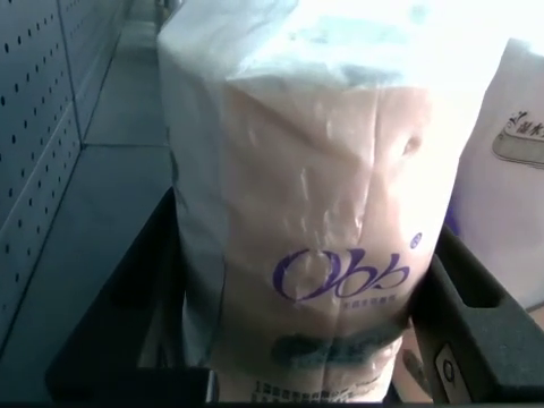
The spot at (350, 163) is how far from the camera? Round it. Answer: 7 centimetres
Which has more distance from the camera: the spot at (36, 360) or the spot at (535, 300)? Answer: the spot at (36, 360)
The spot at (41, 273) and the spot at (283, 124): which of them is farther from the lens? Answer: the spot at (41, 273)
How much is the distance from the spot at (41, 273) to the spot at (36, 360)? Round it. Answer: 8 centimetres
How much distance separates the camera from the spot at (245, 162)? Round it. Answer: 7 centimetres
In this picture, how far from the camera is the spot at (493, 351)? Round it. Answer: 8 centimetres
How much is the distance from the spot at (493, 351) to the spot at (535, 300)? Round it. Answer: 8 centimetres
